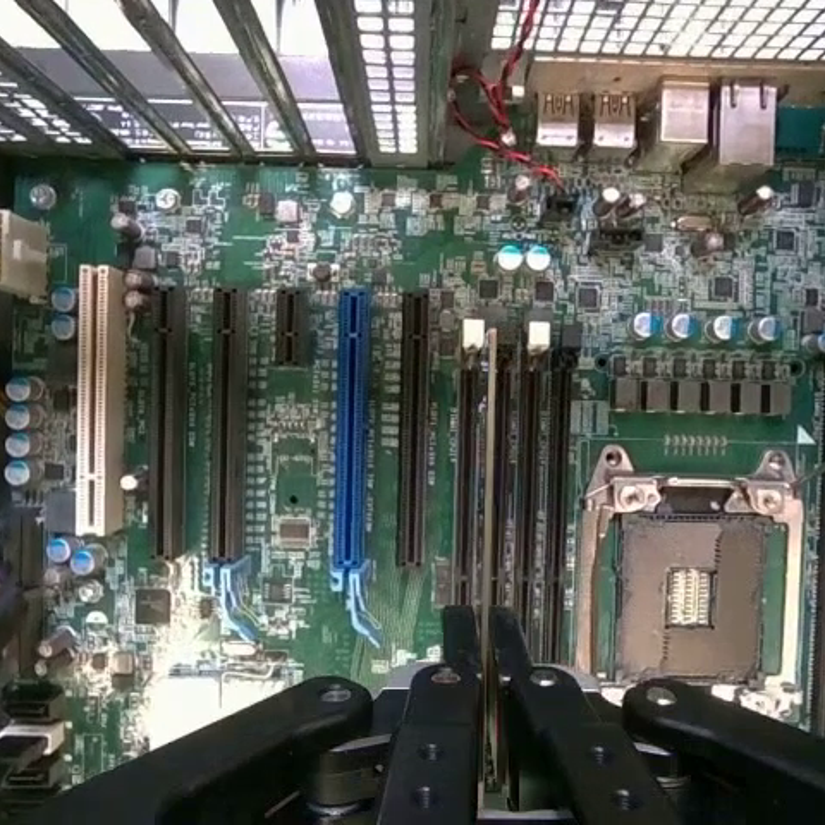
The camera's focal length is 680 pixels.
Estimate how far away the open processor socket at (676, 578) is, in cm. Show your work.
Physical size ≈ 7.7 cm
Edges: (578, 575), (800, 584)
Apparent size = √((800 − 578)² + (584 − 575)²) = 222 px
Depth = focal length × physical size ÷ apparent size = 680 × 7.7 ÷ 222 = 23.6 cm
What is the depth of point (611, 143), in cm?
21.1
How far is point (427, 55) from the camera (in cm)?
15.2
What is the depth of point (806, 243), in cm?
22.8
